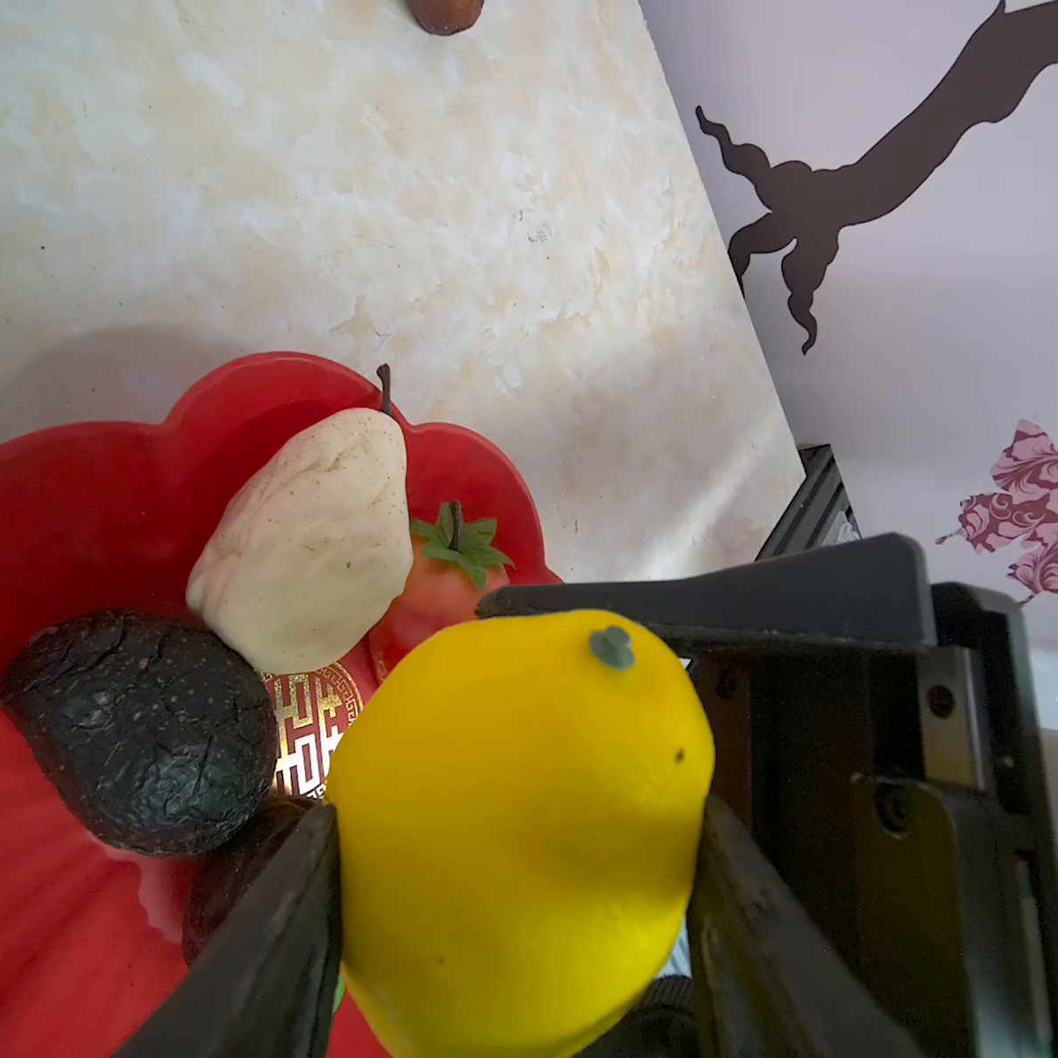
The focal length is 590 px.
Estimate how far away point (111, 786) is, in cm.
15.4
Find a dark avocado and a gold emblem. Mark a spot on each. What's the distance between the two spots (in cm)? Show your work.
Dark avocado: at (145, 733), depth ≈ 15.9 cm
Gold emblem: at (316, 725), depth ≈ 24.2 cm
Gap in the image plane ≈ 3.3 cm
Depth gap = 24.2 − 15.9 = 8.3 cm
Total distance = √(gap in the image plane² + depth gap²) = √(3.3² + 8.3²) = 8.9 cm
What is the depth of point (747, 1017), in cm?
7.7
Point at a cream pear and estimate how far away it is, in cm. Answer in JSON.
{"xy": [310, 540], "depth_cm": 18.3}
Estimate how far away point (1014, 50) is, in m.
0.436
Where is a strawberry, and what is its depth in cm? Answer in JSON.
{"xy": [447, 586], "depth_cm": 22.9}
